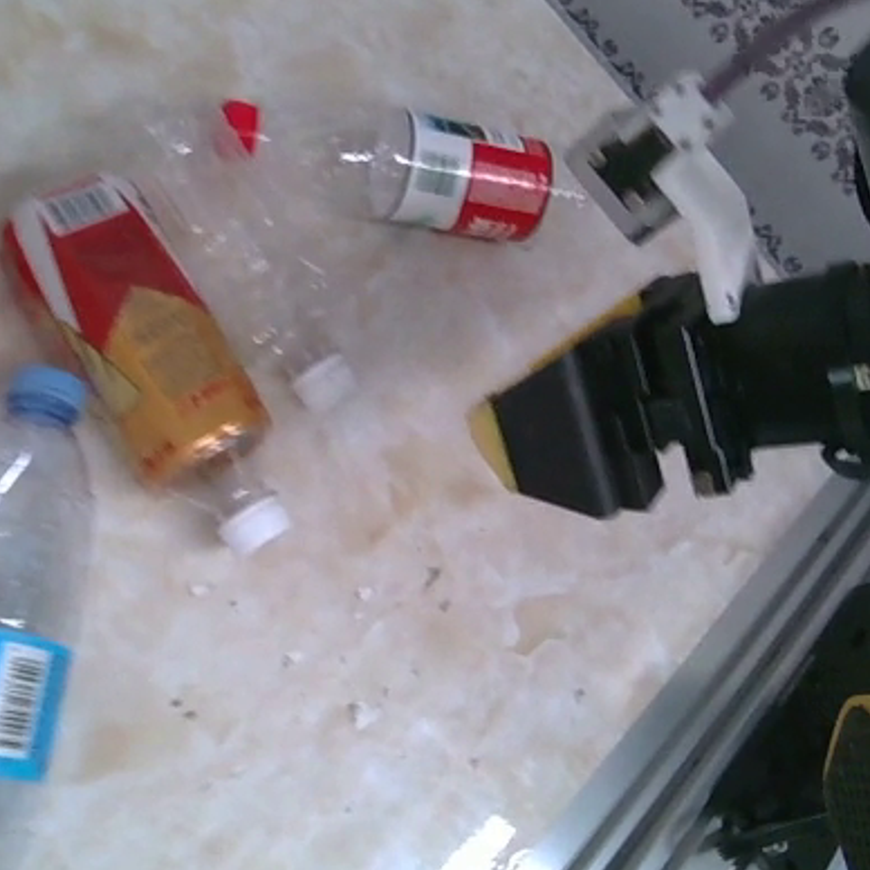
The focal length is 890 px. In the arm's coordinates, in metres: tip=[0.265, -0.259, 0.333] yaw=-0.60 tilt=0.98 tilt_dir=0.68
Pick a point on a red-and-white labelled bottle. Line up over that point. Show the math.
Red-and-white labelled bottle: at (467, 176)
Going straight down, the gripper lands at: (80, 819)
Gap right in the picture ≈ 0.149 m
Gap up in the picture ≈ 0.330 m
Picture right, in the arm's axes = (cos(yaw), sin(yaw)) = (cos(-0.60), sin(-0.60)) = (0.825, -0.565)
Picture up, in the arm's axes = (-sin(yaw), cos(yaw)) = (0.565, 0.825)
Move = gap right · picture right + gap up · picture up = 0.149 · (0.825, -0.565) + 0.330 · (0.565, 0.825) = (0.309, 0.188) m
Goal = tip + move = (0.265, -0.259) + (0.309, 0.188) = (0.574, -0.071) m
Distance to move = √(0.309² + 0.188²) = 0.362 m
Already lined up (within 0.02 m)? 0.362 ≥ 0.02, so no
